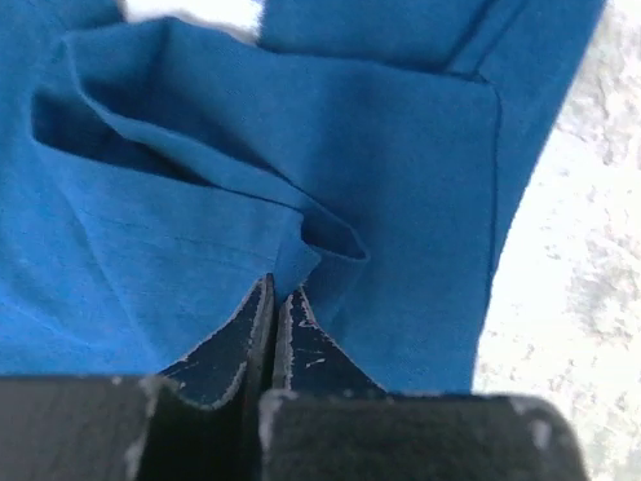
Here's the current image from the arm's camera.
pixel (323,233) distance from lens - 155 millimeters
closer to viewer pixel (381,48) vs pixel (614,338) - Pixel (381,48)
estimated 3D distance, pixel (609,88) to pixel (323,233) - 89 millimeters
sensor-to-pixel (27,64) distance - 147 millimeters
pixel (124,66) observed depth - 139 millimeters
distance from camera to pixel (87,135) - 153 millimeters
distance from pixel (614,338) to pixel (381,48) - 117 millimeters
